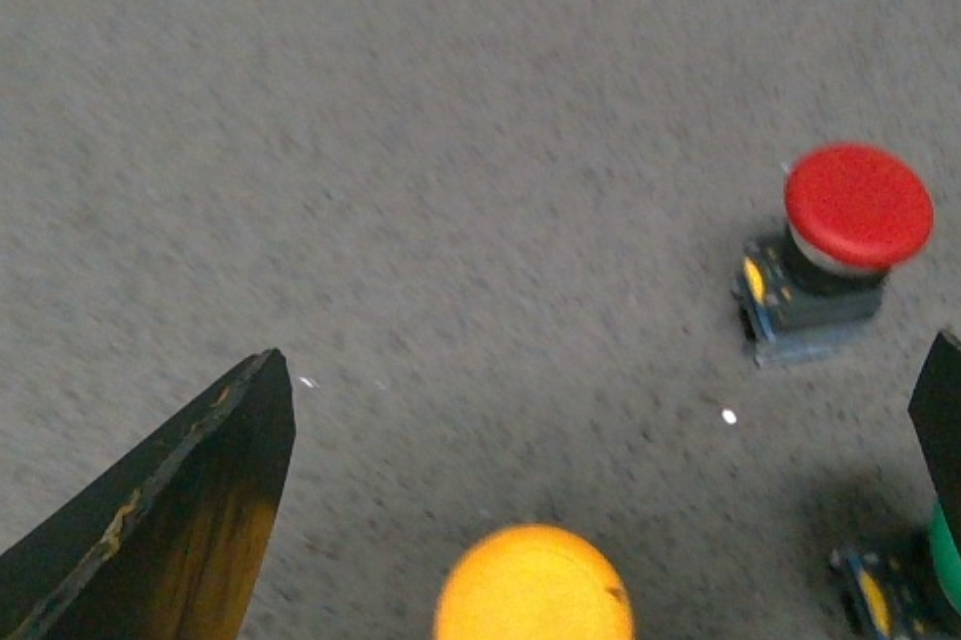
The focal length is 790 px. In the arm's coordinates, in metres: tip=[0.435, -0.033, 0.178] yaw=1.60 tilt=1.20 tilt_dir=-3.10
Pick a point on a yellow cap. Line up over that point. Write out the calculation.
Yellow cap: at (533, 597)
Where the gripper would land: (578, 526)
Gap right in the image ≈ -0.009 m
Gap up in the image ≈ -0.014 m
Image right, in the arm's axes = (cos(yaw), sin(yaw)) = (cos(1.60), sin(1.60)) = (-0.029, 1.000)
Image up, in the arm's axes = (-sin(yaw), cos(yaw)) = (-1.000, -0.029)
Move = gap right * image right + gap up * image up = -0.009 * (-0.029, 1.000) + (-0.014) * (-1.000, -0.029) = (0.014, -0.009) m
Goal = tip + move = (0.435, -0.033) + (0.014, -0.009) = (0.449, -0.042) m
Distance to move = sqrt(0.014^2 + (-0.009)^2) = 0.017 m
Lined up before moving (within 0.02 m)? 0.017 < 0.02, so yes
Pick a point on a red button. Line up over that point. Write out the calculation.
Red button: at (859, 202)
Where the gripper would land: (578, 526)
Gap right in the image ≈ 0.076 m
Gap up in the image ≈ 0.079 m
Image right, in the arm's axes = (cos(yaw), sin(yaw)) = (cos(1.60), sin(1.60)) = (-0.029, 1.000)
Image up, in the arm's axes = (-sin(yaw), cos(yaw)) = (-1.000, -0.029)
Move = gap right * image right + gap up * image up = 0.076 * (-0.029, 1.000) + 0.079 * (-1.000, -0.029) = (-0.081, 0.074) m
Goal = tip + move = (0.435, -0.033) + (-0.081, 0.074) = (0.354, 0.041) m
Distance to move = sqrt((-0.081)^2 + 0.074^2) = 0.110 m
Lined up before moving (within 0.02 m)? 0.110 >= 0.02, so no
